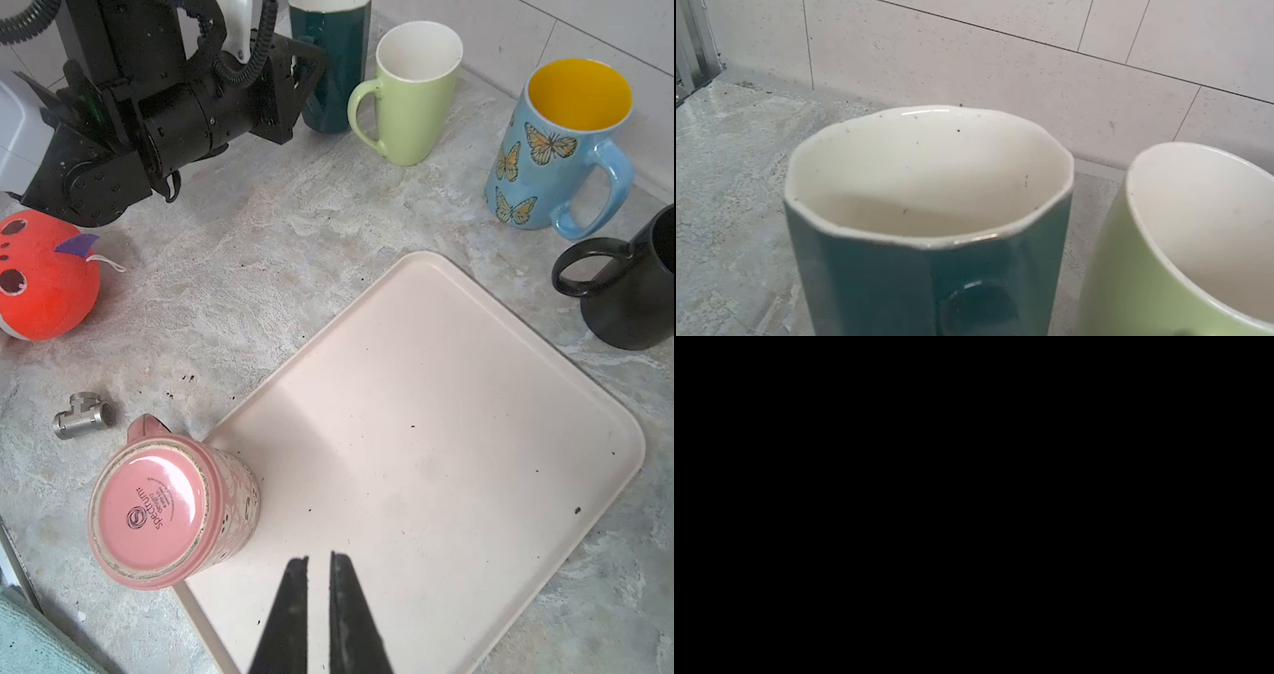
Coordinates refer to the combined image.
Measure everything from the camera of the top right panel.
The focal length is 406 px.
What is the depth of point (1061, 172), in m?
0.124
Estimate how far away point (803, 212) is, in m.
0.096
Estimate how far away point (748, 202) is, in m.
0.237
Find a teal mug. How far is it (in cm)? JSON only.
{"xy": [864, 290], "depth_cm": 9.3}
